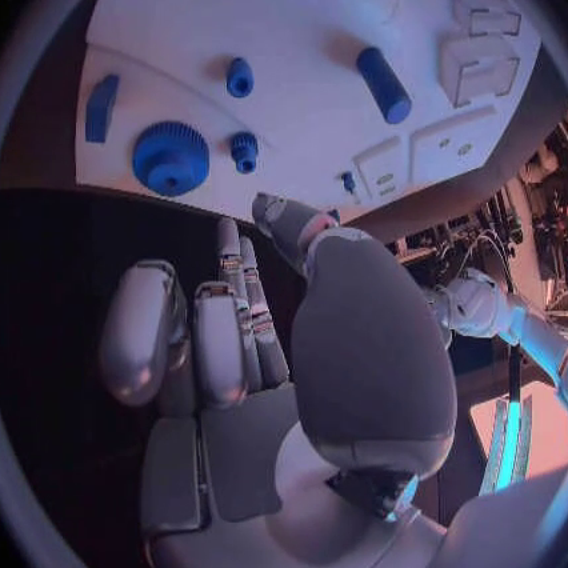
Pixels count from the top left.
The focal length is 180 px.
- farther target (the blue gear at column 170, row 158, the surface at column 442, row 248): the surface at column 442, row 248
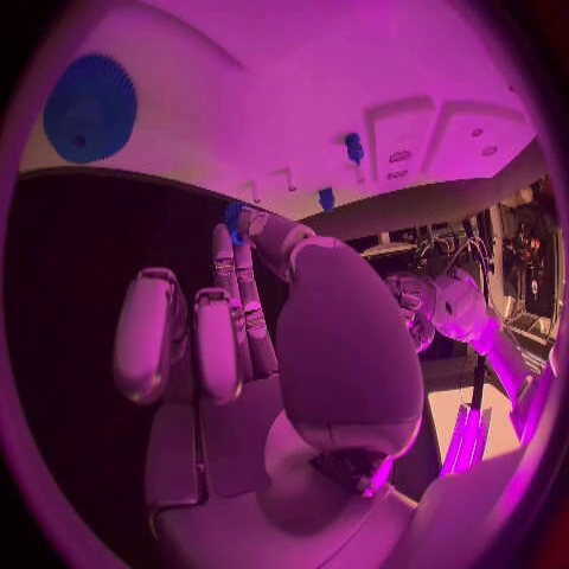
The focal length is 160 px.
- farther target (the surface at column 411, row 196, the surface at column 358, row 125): the surface at column 411, row 196
